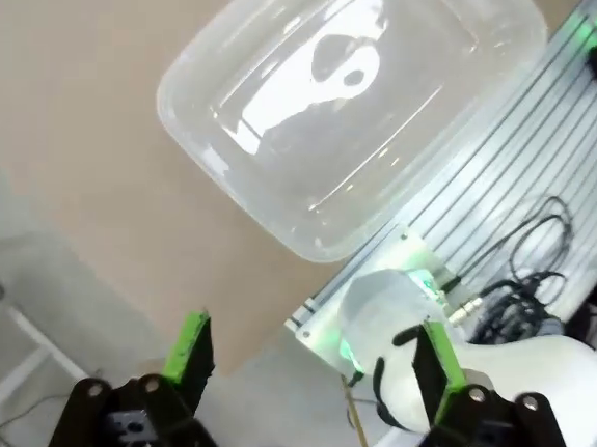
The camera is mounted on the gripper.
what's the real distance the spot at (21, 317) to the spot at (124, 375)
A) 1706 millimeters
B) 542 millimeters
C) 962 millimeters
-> B
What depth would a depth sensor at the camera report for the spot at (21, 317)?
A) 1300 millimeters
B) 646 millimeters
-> A
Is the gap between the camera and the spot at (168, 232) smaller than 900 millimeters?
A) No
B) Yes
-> B
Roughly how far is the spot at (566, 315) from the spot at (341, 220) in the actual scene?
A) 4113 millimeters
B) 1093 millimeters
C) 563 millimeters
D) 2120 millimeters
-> C
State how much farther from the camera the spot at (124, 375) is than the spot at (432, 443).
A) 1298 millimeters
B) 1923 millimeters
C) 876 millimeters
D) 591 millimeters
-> A
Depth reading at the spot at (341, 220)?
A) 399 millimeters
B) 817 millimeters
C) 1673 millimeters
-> A
